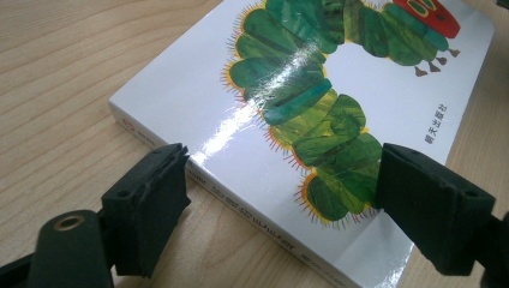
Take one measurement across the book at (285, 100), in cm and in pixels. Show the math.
True span ~ 13.0 cm
Edge pixels: (163, 53), (444, 161)
Span in pixels = sqrt((444 - 163)**2 + (161 - 53)**2) = 301 px
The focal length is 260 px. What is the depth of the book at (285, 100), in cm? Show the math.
Distance from the camera = focal length * true span / span in pixels = 260 * 13.0 / 301 = 11.2 cm
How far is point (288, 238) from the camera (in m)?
0.086
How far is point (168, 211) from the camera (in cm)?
7.6
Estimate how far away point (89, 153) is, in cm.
10.5
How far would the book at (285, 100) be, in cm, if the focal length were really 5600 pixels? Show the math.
Distance from the camera = focal length * true span / span in pixels = 5600 * 13.0 / 301 = 241.9 cm
